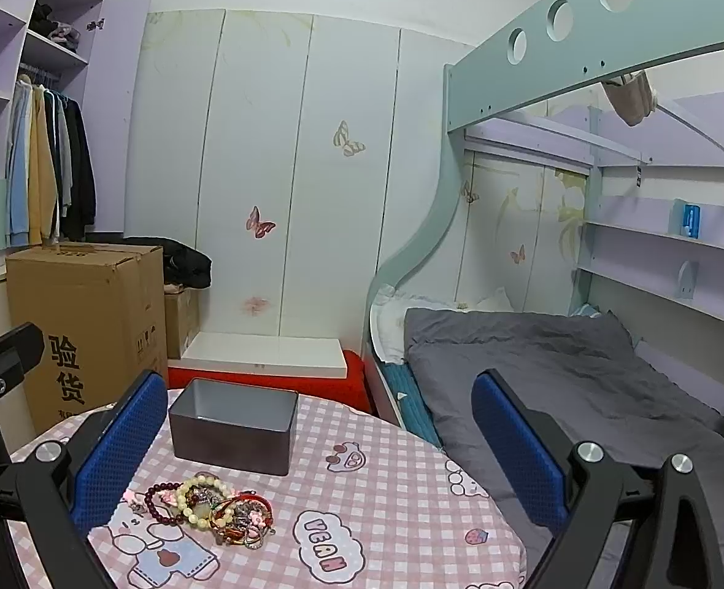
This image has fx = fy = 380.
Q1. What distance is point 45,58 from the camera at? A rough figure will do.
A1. Looks like 35 in.

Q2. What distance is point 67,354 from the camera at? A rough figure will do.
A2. Looks like 33 in.

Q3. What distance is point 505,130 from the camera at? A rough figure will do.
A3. Looks like 60 in.

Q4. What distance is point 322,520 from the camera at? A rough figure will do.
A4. Looks like 13 in.

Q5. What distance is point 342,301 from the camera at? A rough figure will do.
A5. Looks like 65 in.

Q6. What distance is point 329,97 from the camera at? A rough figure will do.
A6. Looks like 56 in.

